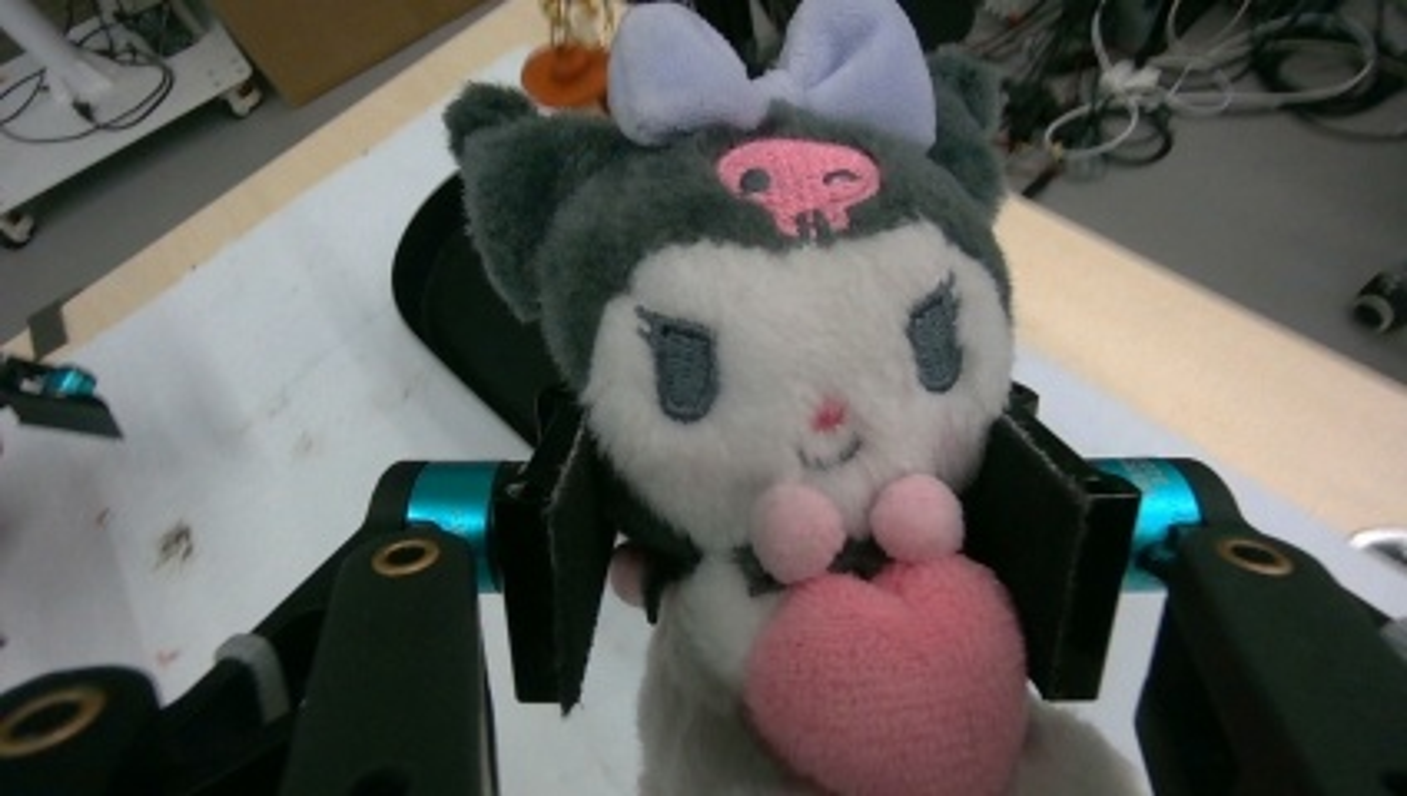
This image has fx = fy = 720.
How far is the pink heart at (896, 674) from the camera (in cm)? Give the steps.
Actual size ≈ 2.8 cm
Edge pixels: (748, 674), (1023, 674)
Size in pixels = 1023 - 748 = 275 px
Distance from the camera = focal length · actual size / size in pixels = 720 · 2.8 / 275 = 7.3 cm
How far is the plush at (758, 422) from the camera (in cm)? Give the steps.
Actual size ≈ 5.3 cm
Edge pixels: (575, 458), (1012, 374)
Size in pixels = √((1012 - 575)² + (458 - 374)²) = 445 px
Distance from the camera = focal length · actual size / size in pixels = 720 · 5.3 / 445 = 8.6 cm
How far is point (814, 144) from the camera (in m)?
0.082
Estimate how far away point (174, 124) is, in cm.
170.8
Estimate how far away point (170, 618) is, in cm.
32.5
